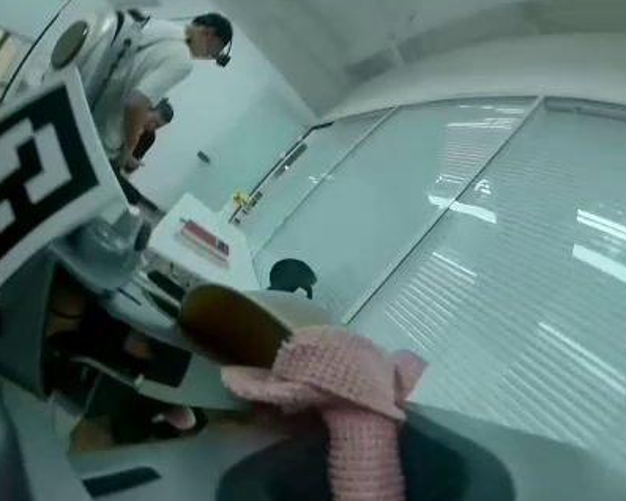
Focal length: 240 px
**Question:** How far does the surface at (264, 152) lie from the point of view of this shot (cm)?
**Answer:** 318.4 centimeters.

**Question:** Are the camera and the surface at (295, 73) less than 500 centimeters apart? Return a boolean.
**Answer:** True

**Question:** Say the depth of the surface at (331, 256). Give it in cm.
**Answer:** 101.2 centimeters.

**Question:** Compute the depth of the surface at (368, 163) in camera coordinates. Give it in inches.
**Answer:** 52.2 inches.

